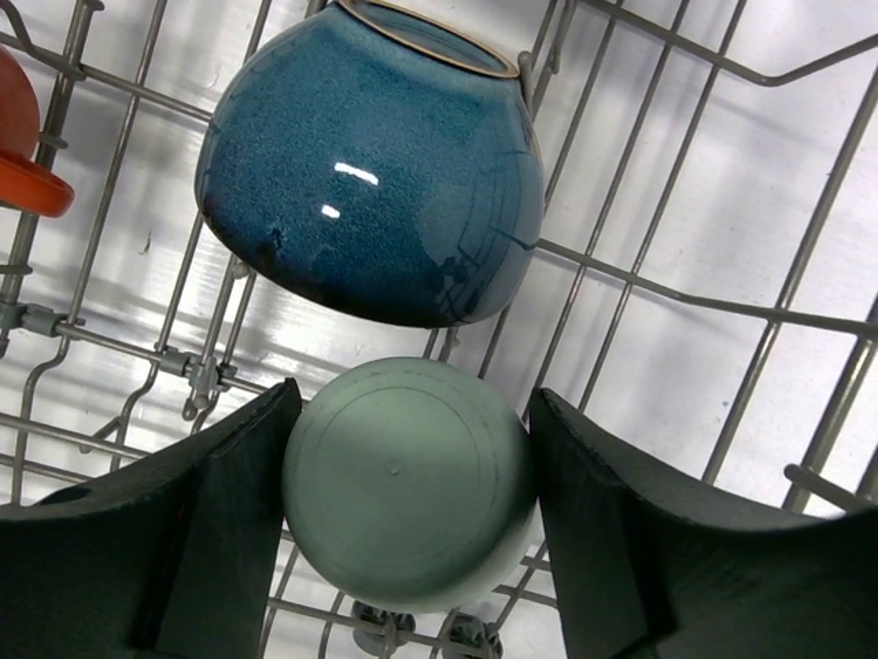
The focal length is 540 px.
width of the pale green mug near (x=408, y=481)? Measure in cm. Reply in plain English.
From the image, the width of the pale green mug near (x=408, y=481) is estimated at 5.8 centimeters.
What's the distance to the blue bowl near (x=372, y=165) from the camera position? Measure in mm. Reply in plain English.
The range from the camera to the blue bowl near (x=372, y=165) is 141 millimeters.
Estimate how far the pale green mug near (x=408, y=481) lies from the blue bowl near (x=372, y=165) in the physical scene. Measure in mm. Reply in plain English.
Measured in 3D, the distance from the blue bowl near (x=372, y=165) to the pale green mug near (x=408, y=481) is 81 millimeters.
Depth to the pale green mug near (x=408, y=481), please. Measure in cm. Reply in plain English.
The pale green mug near (x=408, y=481) lies at roughly 11.6 centimeters from the camera.
